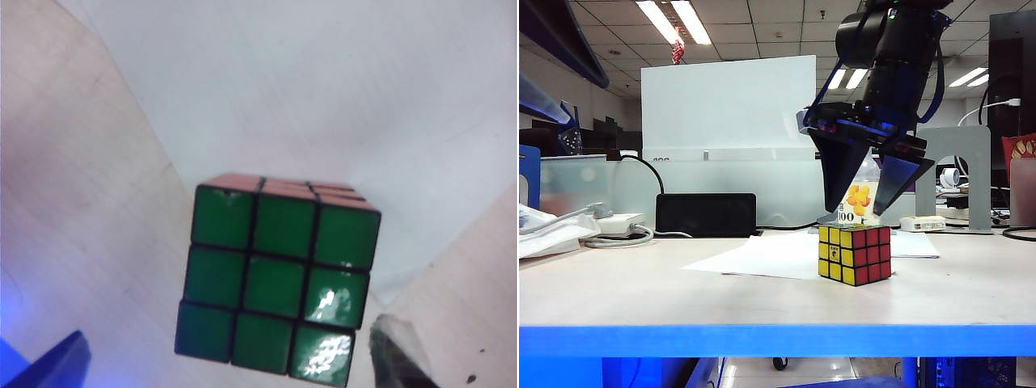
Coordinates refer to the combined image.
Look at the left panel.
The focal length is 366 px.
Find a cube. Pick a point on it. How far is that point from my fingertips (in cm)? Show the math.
Where the fingertips would meet: at (228, 335), depth ≈ 9.6 cm
Cube: at (279, 287), depth ≈ 11.8 cm
Ahead = object depth - fingertip depth = 11.8 - 9.6 = 2.2 cm
Right of the fingertips ≈ 1.4 cm
Down from the fingertips ≈ -0.7 cm
Straight-line distance = sqrt(ahead^2 + right^2 + down^2) = sqrt(2.2^2 + 1.4^2 + (-0.7)^2) = 2.7 cm
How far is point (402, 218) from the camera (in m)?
0.17
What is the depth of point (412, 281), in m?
0.17
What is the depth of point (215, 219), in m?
0.12
